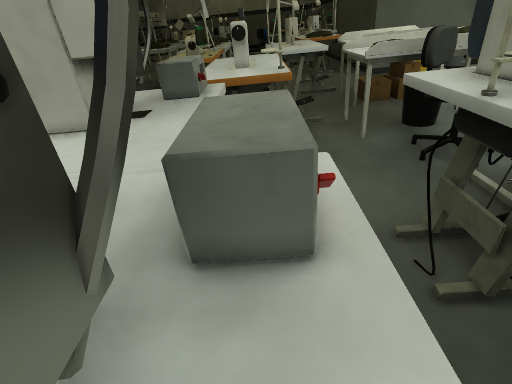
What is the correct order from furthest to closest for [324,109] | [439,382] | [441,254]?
[324,109] > [441,254] > [439,382]

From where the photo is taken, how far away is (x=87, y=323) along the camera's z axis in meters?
0.137

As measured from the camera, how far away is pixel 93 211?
0.134m

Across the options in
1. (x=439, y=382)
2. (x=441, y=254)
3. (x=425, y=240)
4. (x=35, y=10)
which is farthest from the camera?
(x=425, y=240)

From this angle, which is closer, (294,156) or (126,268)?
(294,156)

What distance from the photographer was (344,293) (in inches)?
11.38

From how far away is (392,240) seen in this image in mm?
1457

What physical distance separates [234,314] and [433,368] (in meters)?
0.167

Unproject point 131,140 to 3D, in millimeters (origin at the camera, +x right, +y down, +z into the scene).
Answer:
(-334, -138, 781)

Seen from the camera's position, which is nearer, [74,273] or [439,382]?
[74,273]

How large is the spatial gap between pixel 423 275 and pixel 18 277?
1.439m

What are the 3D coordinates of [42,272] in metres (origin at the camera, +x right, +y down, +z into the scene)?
(-0.083, 0.031, 0.113)

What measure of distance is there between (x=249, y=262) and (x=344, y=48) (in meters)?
3.078

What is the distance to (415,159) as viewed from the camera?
220.4 cm

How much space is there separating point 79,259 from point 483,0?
1452 millimetres

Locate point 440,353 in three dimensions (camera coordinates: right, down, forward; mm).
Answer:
(146, 128, 231)

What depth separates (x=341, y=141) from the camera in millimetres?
2655

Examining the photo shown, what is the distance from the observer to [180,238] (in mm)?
391

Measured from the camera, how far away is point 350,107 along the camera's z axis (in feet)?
11.775

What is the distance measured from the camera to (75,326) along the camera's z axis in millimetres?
129

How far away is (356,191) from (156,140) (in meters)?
1.456

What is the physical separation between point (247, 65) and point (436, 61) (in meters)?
1.307

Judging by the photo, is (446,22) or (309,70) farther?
(446,22)
